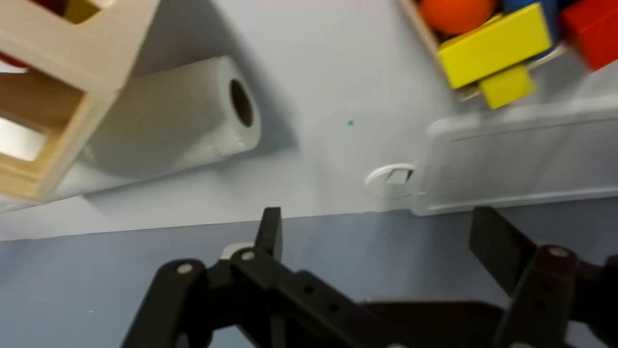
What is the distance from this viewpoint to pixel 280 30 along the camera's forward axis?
29.6 cm

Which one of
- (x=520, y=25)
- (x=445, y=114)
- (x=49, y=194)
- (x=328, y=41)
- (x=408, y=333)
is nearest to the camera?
(x=408, y=333)

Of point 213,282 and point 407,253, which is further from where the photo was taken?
point 407,253

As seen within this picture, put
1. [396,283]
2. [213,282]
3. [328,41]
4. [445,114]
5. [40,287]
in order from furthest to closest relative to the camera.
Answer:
[40,287] > [396,283] > [445,114] > [328,41] > [213,282]

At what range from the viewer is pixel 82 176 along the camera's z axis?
32.0 centimetres

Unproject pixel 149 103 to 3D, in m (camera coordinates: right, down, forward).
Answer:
(-0.131, -0.059, 0.287)

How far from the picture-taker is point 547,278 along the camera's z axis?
0.310 ft

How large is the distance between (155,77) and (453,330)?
0.293m

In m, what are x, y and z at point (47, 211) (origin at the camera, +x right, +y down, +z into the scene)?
(-0.394, 0.052, 0.529)

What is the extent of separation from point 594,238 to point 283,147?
0.448 metres

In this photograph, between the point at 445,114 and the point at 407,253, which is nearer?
the point at 445,114

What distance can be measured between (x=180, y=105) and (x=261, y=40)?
0.088 m

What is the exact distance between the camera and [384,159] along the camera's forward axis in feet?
1.474

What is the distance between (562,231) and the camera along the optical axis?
1.651ft

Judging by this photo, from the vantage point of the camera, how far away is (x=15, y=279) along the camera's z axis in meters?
0.553

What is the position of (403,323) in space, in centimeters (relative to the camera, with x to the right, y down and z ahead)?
(2.3, 3.6, 8.8)

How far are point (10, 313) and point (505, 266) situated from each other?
0.665 m

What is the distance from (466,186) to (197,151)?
1.196 ft

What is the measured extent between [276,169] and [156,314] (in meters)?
0.377

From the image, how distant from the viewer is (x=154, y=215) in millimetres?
553

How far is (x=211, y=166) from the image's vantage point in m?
0.455

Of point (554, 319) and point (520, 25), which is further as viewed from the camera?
point (520, 25)

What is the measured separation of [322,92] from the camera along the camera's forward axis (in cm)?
35.4
